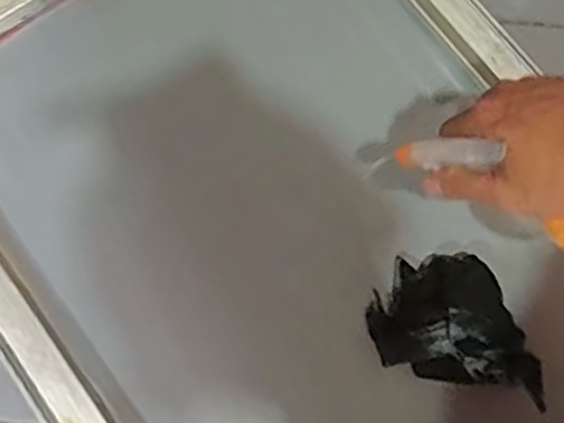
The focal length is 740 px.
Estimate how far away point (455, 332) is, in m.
0.548
